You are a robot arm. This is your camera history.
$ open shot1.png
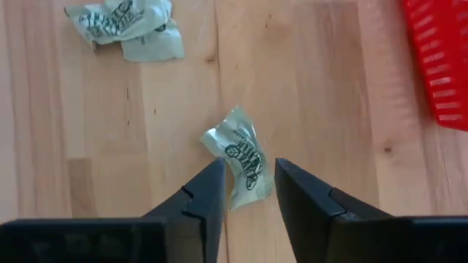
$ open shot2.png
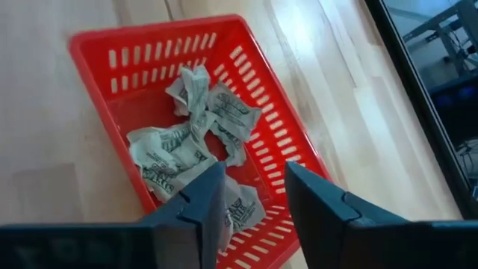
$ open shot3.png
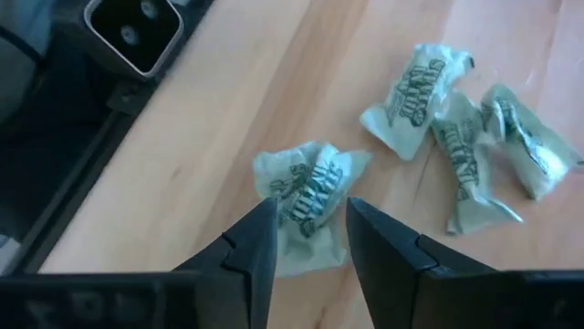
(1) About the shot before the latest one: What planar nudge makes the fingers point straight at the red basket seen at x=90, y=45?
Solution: 8.5 cm to the left, 5.5 cm up
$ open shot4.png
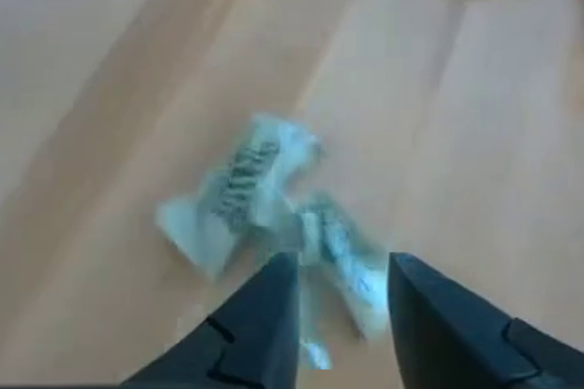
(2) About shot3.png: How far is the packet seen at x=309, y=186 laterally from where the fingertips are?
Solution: 0.3 cm to the left
